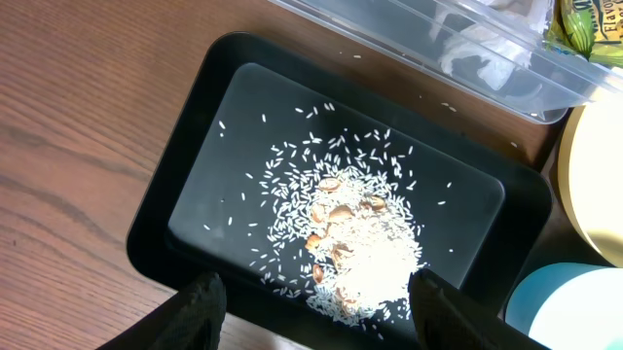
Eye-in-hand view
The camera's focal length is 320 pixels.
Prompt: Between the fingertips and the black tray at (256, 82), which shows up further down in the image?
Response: The fingertips.

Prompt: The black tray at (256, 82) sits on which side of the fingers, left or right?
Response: Left.

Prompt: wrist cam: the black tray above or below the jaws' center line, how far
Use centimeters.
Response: Up: 2.8 centimeters.

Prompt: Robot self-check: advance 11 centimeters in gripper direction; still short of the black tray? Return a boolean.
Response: True

